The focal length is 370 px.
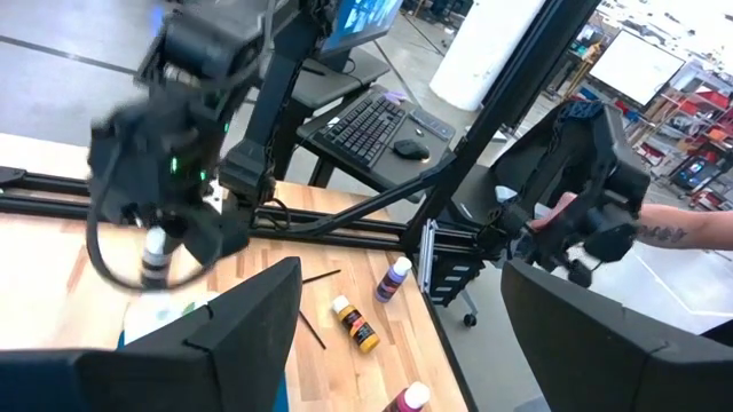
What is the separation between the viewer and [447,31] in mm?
5598

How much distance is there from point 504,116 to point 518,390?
1.618 meters

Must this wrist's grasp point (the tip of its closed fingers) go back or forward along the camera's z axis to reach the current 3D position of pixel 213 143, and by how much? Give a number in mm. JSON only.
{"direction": "forward", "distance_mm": 230}

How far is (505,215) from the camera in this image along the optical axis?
0.877 metres

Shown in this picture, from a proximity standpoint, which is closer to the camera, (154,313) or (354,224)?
(154,313)

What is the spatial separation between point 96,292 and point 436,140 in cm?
100.7

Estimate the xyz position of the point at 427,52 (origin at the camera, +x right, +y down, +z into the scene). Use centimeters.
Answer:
(80.3, -218.2, 512.4)

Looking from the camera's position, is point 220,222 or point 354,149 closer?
point 220,222

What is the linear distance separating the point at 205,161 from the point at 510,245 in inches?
30.96

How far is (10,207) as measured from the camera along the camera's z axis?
52.9cm

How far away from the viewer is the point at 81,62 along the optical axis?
223.7 cm

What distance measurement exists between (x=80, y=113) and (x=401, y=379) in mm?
2192

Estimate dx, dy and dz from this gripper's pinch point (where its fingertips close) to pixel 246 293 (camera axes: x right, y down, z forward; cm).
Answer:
(-3.7, -0.1, -2.9)

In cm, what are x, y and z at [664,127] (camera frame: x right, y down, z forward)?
(366.6, -101.8, 455.9)

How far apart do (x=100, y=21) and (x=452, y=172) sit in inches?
125.22

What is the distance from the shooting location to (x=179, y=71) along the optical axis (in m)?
0.314

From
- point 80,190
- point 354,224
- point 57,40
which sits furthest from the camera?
point 57,40

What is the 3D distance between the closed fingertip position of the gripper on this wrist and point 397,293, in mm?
640

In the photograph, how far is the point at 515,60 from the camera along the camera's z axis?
594mm

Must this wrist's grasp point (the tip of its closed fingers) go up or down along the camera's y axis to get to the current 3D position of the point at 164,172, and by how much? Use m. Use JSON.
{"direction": "up", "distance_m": 0.049}

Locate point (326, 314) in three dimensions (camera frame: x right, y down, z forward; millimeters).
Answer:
(-73, 178, 629)

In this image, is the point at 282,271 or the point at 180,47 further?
the point at 180,47

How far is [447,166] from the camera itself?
2.277 ft

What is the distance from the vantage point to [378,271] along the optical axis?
0.754 meters

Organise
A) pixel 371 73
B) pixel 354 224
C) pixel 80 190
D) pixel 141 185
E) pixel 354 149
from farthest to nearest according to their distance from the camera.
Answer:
pixel 371 73
pixel 354 149
pixel 354 224
pixel 80 190
pixel 141 185

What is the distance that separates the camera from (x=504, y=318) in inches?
82.85

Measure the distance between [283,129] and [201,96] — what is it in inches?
25.37
